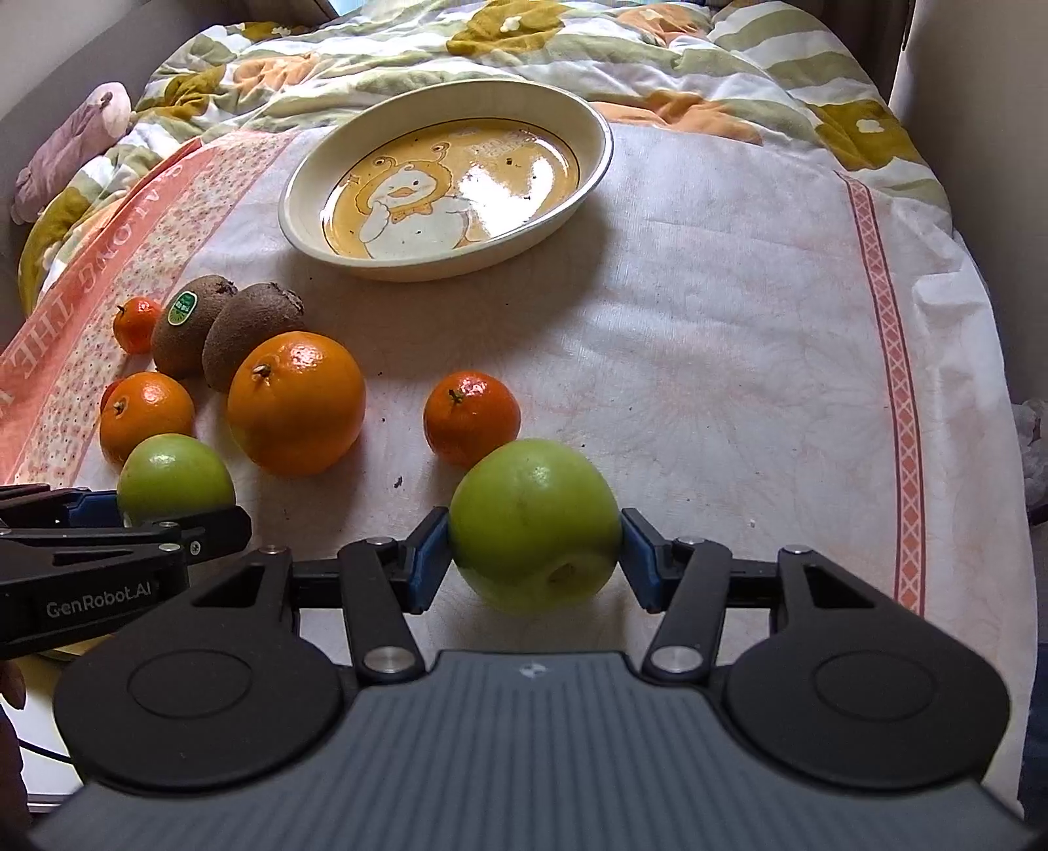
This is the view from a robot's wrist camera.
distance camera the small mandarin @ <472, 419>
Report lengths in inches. approximately 7 inches
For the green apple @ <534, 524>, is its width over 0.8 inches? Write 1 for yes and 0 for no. 1
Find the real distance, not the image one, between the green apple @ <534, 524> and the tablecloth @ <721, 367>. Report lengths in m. approximately 0.13 meters
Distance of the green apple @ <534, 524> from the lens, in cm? approximately 11 centimeters
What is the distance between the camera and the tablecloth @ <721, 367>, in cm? approximately 21 centimeters
